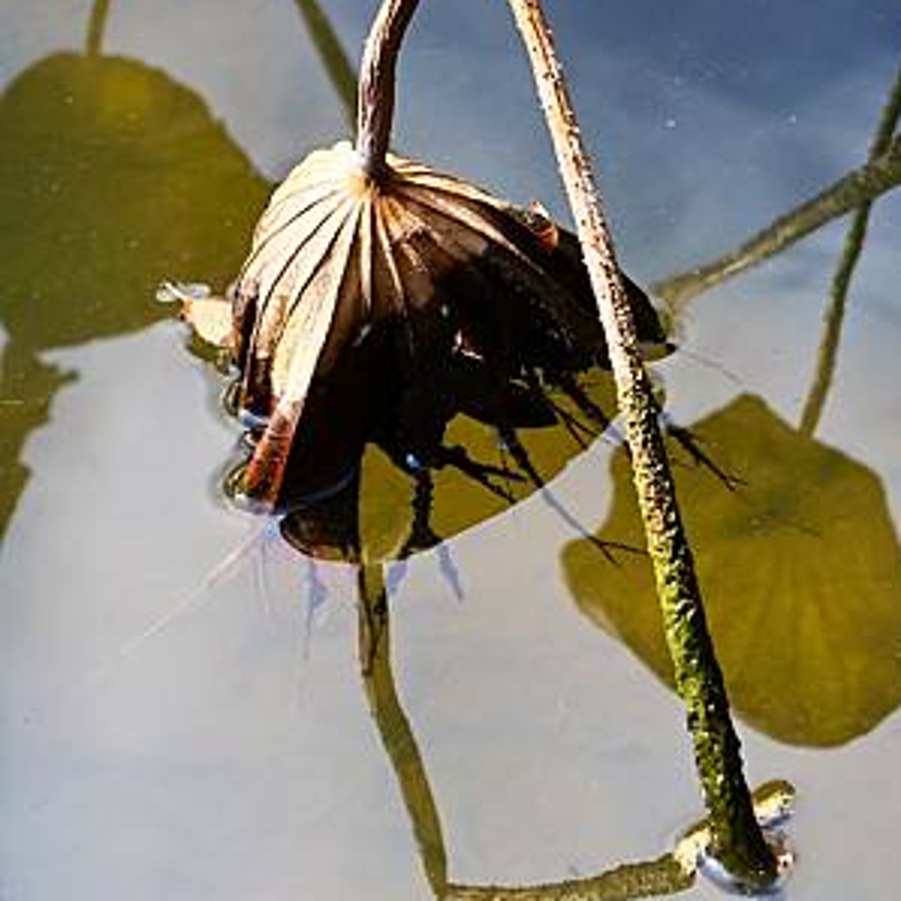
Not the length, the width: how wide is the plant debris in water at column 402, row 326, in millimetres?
115
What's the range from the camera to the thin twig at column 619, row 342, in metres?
0.907
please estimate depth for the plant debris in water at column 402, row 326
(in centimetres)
100.8
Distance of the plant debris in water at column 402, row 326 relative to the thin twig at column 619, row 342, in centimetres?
11.5
